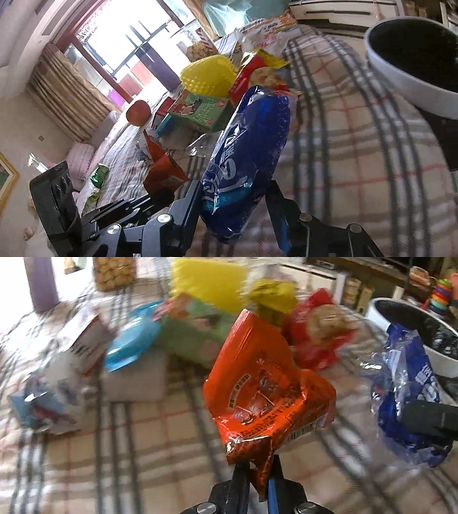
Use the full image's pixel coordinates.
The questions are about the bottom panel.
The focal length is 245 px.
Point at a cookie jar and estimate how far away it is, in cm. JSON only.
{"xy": [114, 259], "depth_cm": 32.6}
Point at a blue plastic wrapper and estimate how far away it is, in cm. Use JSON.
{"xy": [405, 386], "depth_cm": 12.9}
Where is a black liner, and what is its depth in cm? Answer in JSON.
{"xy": [445, 350], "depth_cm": 35.3}
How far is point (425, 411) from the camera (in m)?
0.11
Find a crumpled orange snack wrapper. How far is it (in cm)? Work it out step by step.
Pixel: (266, 394)
Opposite edges: (214, 363), (297, 436)
Apparent span = √((297 - 214)² + (436 - 363)²) = 111 px
Actual span ≈ 5.2 cm
Distance from the camera = focal length × actual span / apparent span = 245 × 5.2 / 111 = 11.5 cm
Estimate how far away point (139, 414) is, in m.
0.17
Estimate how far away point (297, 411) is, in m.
0.10
